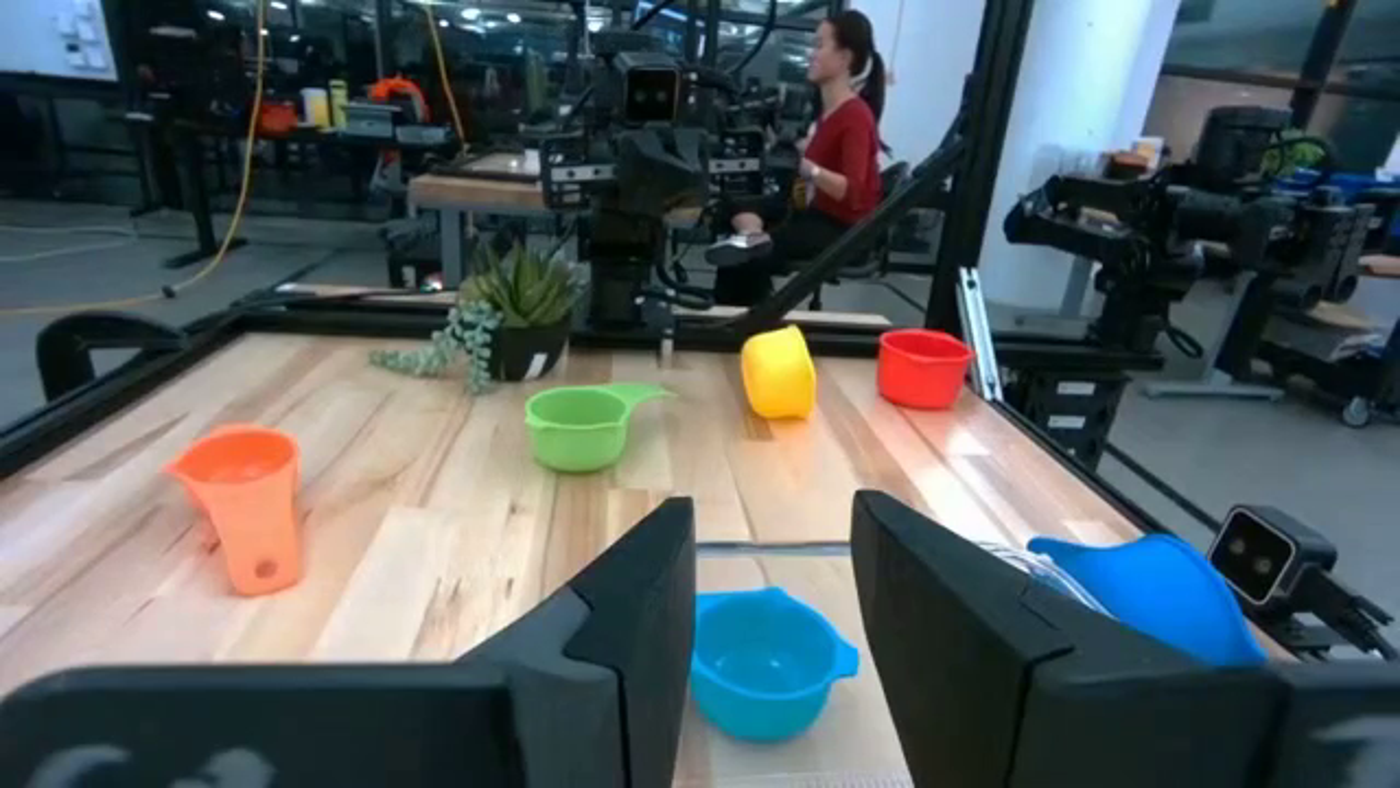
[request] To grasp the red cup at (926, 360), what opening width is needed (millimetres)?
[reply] 79 mm.
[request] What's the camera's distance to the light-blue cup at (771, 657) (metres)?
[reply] 0.322 m.
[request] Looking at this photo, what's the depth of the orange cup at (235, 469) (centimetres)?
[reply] 42.0 cm.
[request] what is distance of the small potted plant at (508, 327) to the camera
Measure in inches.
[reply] 23.6 in.
